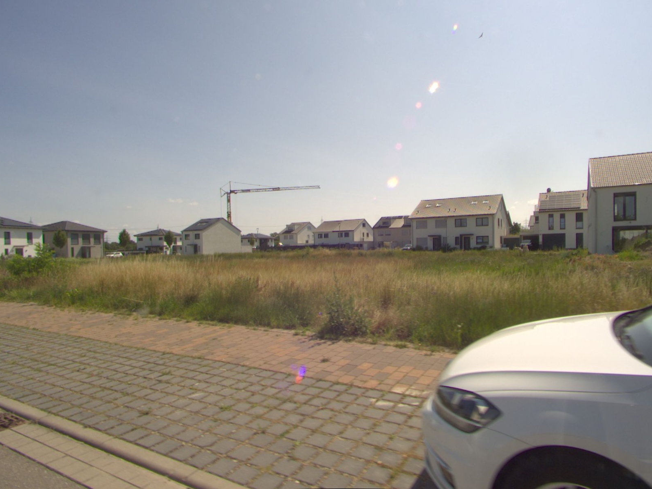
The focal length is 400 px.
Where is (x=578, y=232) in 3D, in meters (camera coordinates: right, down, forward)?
(36.40, -1.64, 56.20)

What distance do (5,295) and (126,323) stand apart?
7.53m

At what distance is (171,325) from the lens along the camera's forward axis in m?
7.56

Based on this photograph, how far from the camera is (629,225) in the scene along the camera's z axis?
33.4 metres

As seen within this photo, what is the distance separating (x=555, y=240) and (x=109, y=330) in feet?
207

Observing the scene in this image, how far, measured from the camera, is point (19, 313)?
370 inches

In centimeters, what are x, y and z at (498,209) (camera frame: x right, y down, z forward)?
(2891, -559, 6570)

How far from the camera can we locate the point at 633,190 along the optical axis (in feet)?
109

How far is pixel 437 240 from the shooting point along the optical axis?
67432 millimetres

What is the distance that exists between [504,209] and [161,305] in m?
71.9

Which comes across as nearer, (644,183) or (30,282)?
(30,282)

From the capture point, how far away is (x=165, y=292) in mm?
9838

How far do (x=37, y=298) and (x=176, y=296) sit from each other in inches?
207

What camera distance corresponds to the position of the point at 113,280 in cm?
1093

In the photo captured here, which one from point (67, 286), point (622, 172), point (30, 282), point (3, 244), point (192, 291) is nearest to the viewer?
point (192, 291)

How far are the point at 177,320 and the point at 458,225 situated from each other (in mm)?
66886

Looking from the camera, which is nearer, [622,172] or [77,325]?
[77,325]

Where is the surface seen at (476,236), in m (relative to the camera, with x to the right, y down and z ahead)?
(24.48, -1.16, 63.95)

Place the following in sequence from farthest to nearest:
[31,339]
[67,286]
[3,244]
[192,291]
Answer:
[3,244], [67,286], [192,291], [31,339]

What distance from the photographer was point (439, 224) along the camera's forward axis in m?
67.1

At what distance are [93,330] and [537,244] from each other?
70.3 metres

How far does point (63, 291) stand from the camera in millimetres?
11325

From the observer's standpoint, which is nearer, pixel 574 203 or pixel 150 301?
pixel 150 301
